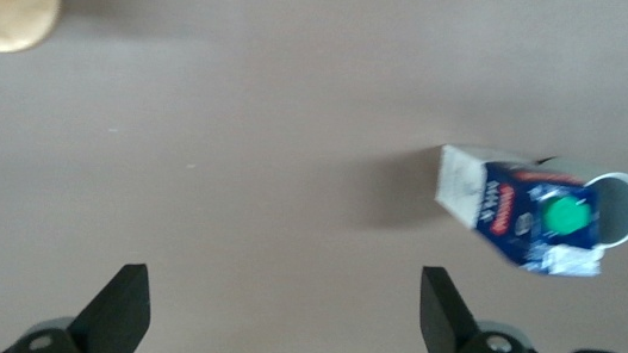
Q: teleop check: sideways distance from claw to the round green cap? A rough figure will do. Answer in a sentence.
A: The left/right gap between the gripper fingers and the round green cap measures 22 cm right.
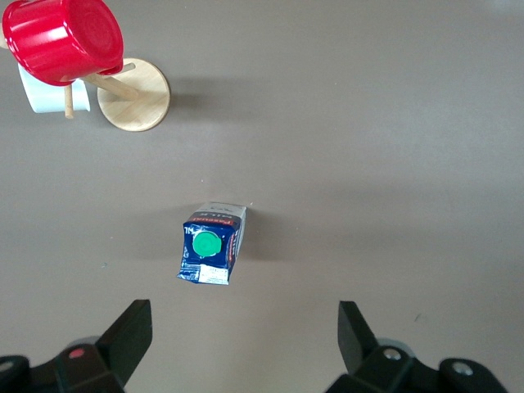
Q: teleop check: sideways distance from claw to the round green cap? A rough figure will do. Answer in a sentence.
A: The left/right gap between the gripper fingers and the round green cap measures 6 cm left.
